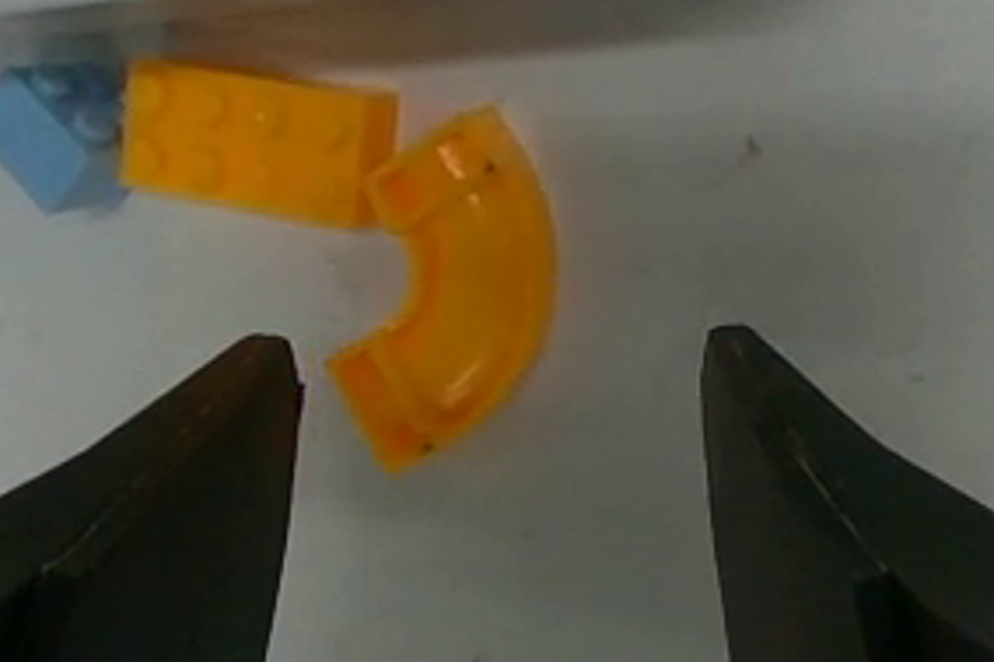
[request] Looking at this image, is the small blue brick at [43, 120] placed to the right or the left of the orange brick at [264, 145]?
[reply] left
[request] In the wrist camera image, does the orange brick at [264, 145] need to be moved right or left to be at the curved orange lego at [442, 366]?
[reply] right
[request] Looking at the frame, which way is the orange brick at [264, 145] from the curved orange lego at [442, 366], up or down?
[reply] up
